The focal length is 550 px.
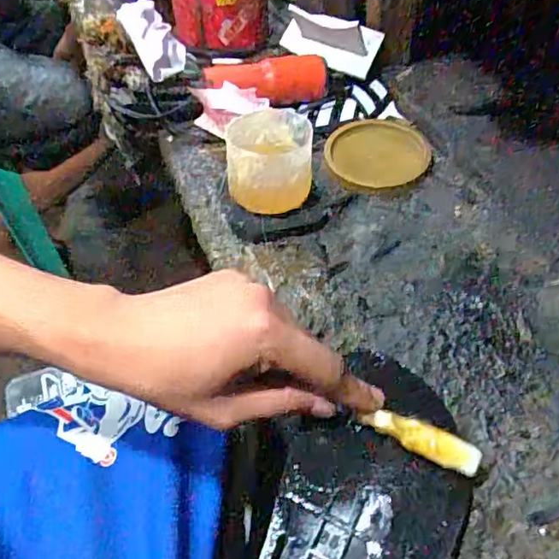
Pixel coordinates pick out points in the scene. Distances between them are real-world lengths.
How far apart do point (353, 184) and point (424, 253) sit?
0.097 metres

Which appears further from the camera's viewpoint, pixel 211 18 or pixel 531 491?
pixel 211 18

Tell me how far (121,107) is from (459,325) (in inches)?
15.01

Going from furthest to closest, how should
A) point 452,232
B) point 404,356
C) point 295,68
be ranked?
1. point 295,68
2. point 452,232
3. point 404,356

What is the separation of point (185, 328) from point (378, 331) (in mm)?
152

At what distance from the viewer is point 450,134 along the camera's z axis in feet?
1.682

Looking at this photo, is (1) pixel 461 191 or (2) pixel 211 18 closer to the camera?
(1) pixel 461 191

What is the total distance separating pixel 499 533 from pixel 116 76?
525mm

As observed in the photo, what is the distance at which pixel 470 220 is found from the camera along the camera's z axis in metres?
0.451

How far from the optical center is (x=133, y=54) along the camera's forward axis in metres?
0.549

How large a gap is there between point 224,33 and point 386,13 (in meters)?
0.171

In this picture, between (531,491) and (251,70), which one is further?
(251,70)

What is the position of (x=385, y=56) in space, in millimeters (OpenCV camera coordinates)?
(105, -222, 549)

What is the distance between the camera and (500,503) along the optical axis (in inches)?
11.86

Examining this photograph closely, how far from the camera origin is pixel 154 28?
1.768 feet

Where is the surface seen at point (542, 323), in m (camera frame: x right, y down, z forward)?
(0.181, 0.030, 0.379)

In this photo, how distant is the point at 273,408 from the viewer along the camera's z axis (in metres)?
0.299

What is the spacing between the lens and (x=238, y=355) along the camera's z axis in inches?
10.86

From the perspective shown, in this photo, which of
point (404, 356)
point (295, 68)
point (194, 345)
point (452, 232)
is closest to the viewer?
point (194, 345)

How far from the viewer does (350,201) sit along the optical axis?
0.474m

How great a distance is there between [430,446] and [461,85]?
36.7cm

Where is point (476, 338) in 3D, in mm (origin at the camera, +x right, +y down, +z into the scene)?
(134, 40, 373)

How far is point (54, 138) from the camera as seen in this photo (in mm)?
933
